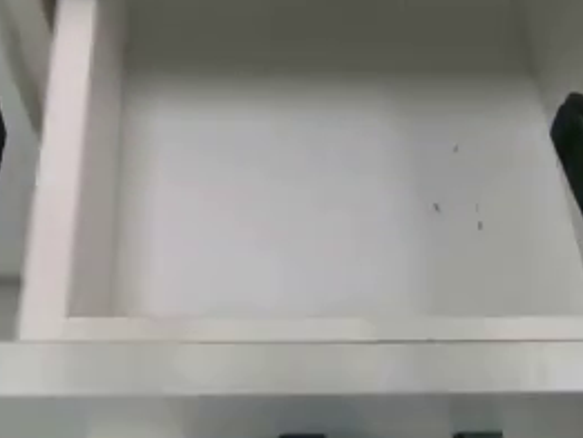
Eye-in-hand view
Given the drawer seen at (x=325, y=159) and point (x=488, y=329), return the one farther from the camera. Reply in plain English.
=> The drawer seen at (x=325, y=159) is deeper.
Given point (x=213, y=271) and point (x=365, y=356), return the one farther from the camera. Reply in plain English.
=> Point (x=213, y=271) is deeper.
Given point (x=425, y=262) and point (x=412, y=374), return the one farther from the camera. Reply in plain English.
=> Point (x=425, y=262) is deeper.
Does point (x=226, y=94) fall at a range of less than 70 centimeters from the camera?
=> yes
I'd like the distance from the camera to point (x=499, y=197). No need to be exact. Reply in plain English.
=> It's roughly 49 centimeters from the lens.
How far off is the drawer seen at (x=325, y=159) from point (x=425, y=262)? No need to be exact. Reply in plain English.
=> Roughly 9 centimeters.
